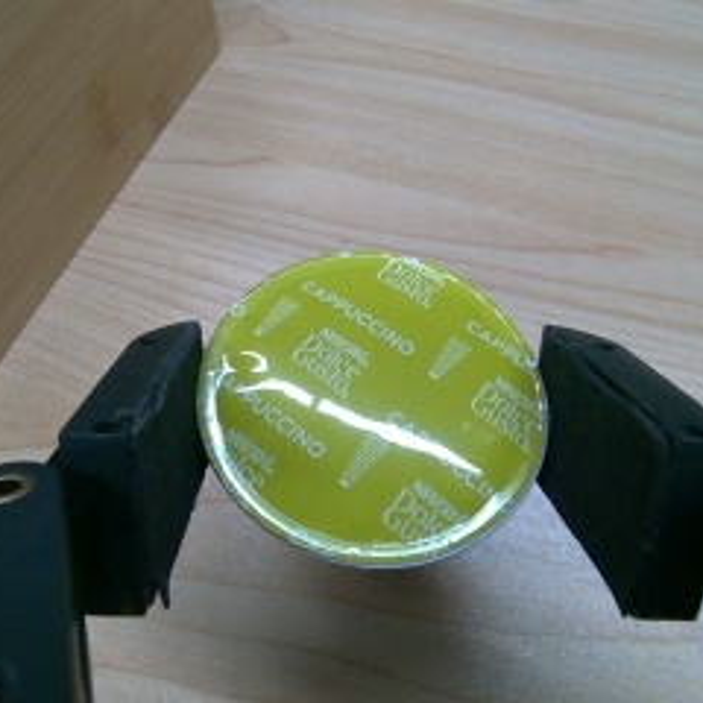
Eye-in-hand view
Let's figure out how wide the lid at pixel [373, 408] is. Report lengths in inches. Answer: 1.8
